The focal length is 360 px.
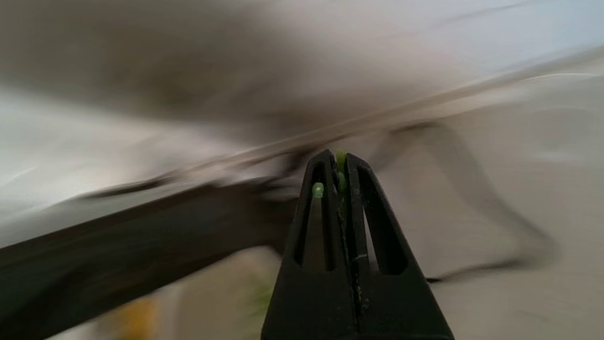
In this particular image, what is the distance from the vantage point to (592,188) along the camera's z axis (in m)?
0.367

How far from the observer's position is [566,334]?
0.355 metres

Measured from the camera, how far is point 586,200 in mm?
368

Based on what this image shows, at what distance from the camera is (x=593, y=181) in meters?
0.368
